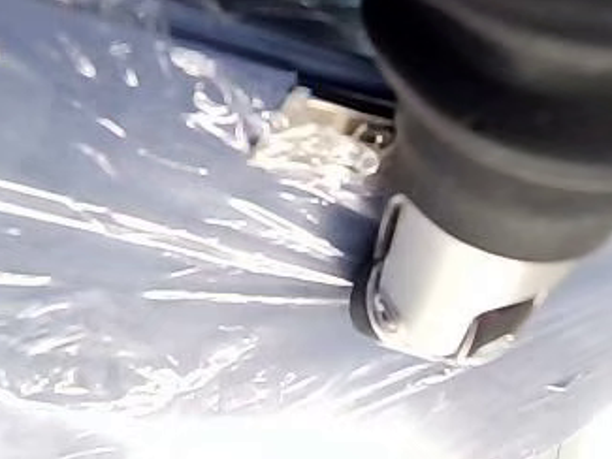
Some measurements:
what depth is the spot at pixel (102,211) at around 81 mm
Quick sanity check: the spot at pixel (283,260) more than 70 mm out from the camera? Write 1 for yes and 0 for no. 1
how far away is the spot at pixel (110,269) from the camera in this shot around 90 mm
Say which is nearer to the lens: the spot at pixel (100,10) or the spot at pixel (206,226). the spot at pixel (100,10)
